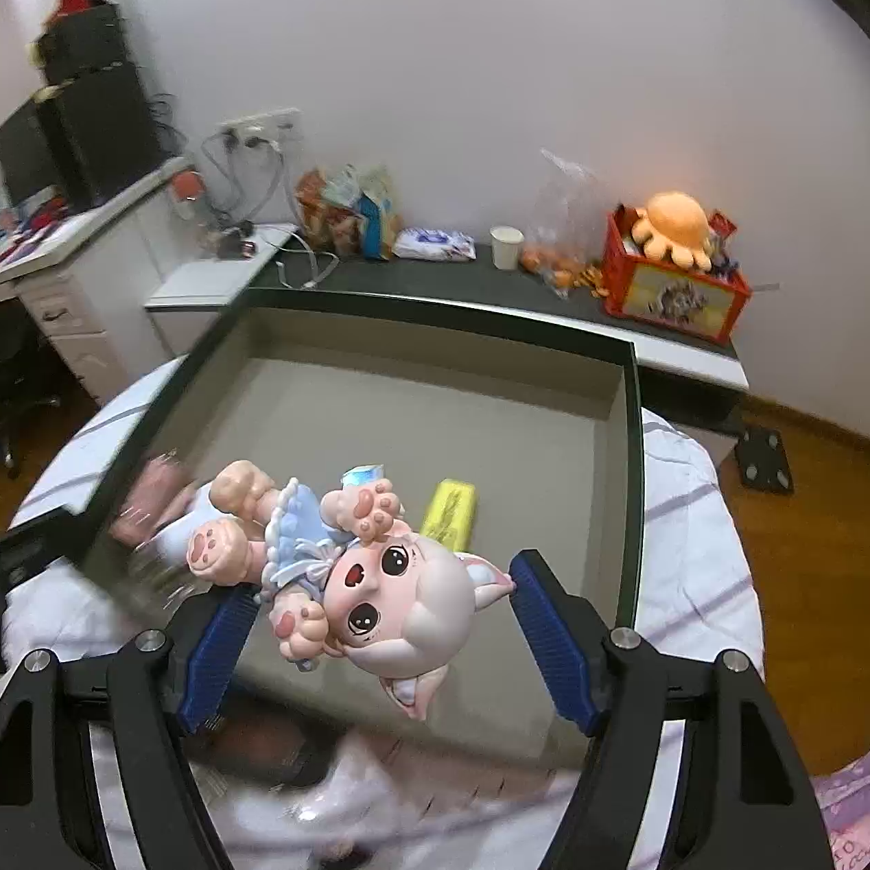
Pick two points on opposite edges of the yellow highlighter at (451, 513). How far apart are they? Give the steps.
Physical span ≈ 2.5 cm
Opposite edges: (428, 506), (473, 521)
Span in the image = √((473 − 428)² + (521 − 506)²) = 47 px
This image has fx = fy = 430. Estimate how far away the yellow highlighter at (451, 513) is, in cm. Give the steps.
Distance = focal length × physical span / span in the image = 430 × 2.5 / 47 = 22.9 cm
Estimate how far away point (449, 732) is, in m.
0.170
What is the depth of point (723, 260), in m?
0.657
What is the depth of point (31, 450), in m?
1.309
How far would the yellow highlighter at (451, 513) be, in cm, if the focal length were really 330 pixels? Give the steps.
Distance = focal length × physical span / span in the image = 330 × 2.5 / 47 = 17.6 cm
